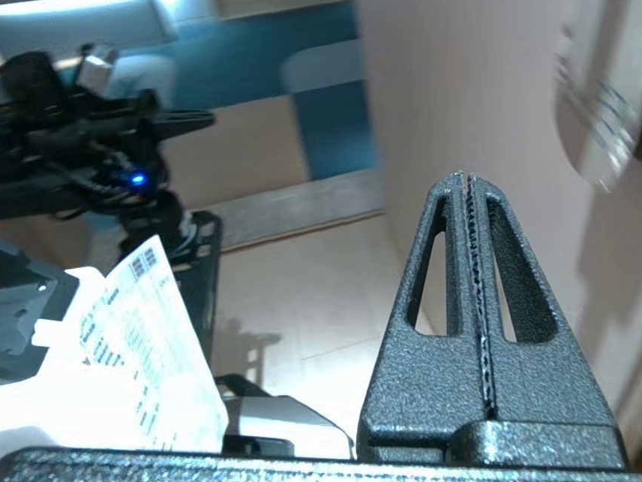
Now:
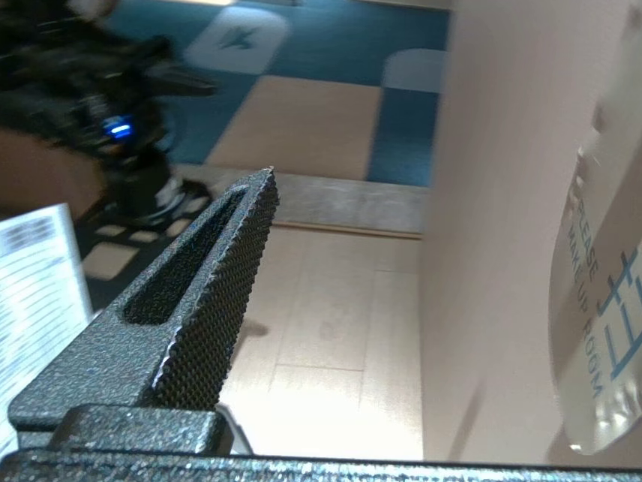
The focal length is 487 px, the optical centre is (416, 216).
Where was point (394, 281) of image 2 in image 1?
[373, 256]
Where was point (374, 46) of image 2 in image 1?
[265, 58]
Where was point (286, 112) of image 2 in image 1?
[208, 144]
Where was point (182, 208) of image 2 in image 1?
[200, 235]
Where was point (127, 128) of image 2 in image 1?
[142, 177]
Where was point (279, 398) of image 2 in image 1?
[316, 385]
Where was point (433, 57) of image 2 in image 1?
[328, 52]
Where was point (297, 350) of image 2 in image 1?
[314, 342]
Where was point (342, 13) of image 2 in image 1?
[220, 36]
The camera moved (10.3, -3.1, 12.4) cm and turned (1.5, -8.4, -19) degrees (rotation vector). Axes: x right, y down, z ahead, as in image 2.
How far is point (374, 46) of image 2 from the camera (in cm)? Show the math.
Same point in image 1: (265, 58)
Lens distortion: small
Without the rotation = (265, 58) rotated by (-1.5, 8.4, 19) degrees = (395, 48)
Parallax in x = 395 - 374 = 21 px
Pixels from centre = 395 - 416 = -21 px
Depth = (focal length * move right - pixels from centre * move ahead) / parallax = (487 * 10.3 - (-21) * 12.4) / 21 = (5016.1 - (-260.4)) / 21 = 5276.5 / 21 = 251.3 cm
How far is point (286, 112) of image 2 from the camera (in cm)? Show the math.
Same point in image 1: (208, 144)
Lens distortion: small
Without the rotation = (208, 144) rotated by (-1.5, 8.4, 19) degrees = (318, 111)
Parallax in x = 318 - 286 = 32 px
Pixels from centre = 318 - 416 = -98 px
Depth = (focal length * move right - pixels from centre * move ahead) / parallax = (487 * 10.3 - (-98) * 12.4) / 32 = (5016.1 - (-1215.2)) / 32 = 6231.3 / 32 = 194.7 cm
